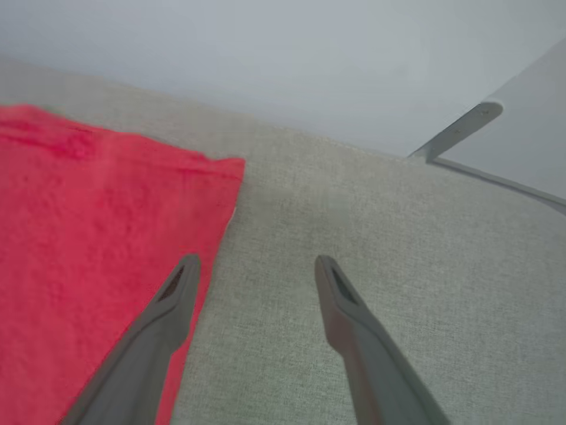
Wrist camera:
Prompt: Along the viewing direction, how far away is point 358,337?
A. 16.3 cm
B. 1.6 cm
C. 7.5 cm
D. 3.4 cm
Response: C.

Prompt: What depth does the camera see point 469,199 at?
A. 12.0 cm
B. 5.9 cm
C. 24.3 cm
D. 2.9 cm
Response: C.

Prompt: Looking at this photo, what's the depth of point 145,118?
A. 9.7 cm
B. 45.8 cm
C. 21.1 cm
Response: C.

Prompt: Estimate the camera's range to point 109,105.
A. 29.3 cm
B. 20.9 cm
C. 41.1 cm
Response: B.

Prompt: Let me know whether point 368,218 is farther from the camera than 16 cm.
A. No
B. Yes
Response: B.

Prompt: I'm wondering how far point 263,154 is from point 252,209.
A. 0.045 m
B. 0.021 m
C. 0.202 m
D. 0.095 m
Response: A.

